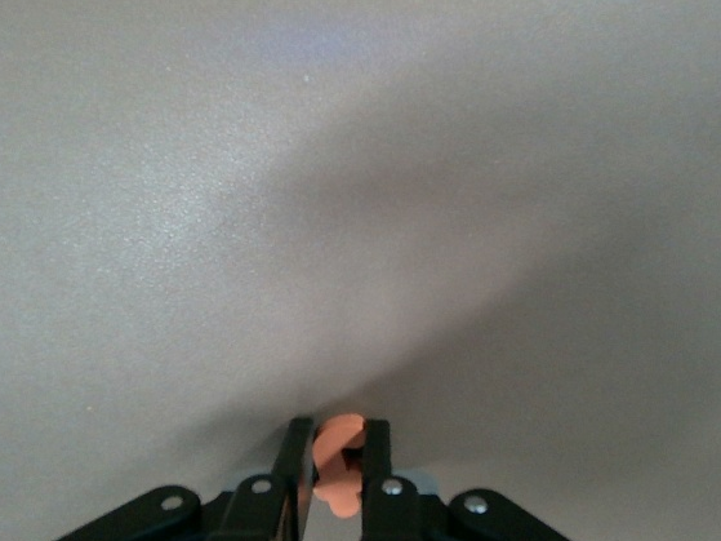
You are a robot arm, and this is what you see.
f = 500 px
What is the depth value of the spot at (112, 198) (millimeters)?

The depth is 151 millimeters.

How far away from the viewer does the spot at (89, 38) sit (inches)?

I'd say 5.6 inches.

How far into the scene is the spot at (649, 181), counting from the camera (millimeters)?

147 millimeters, roughly.

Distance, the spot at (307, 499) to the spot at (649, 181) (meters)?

Close to 0.140 meters.

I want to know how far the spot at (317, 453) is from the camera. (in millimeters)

154 millimeters from the camera.

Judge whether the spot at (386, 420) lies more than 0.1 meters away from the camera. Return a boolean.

true

